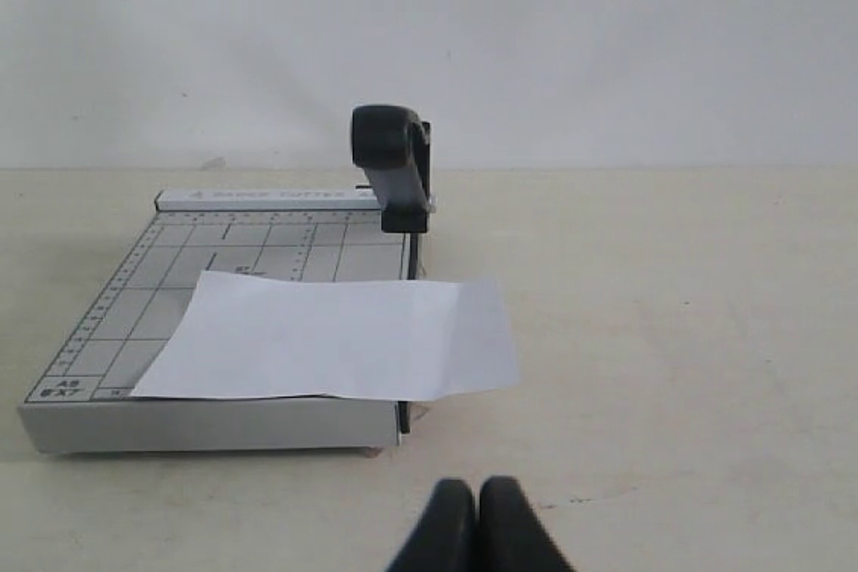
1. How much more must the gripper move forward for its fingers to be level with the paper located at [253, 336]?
Approximately 27.4 centimeters.
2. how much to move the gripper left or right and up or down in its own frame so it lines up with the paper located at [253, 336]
The gripper should go 11.6 centimeters to the left and 6.8 centimeters down.
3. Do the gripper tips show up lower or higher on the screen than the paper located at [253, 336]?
The gripper tips are lower in the image.
